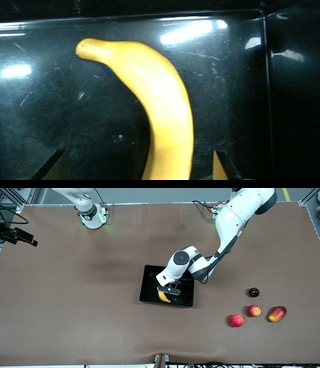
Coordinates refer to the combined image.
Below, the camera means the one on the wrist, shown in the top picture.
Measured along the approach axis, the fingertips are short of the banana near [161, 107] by 0.02 meters.
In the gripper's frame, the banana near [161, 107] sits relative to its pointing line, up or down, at 0.03 meters up.
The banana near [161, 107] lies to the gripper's right.
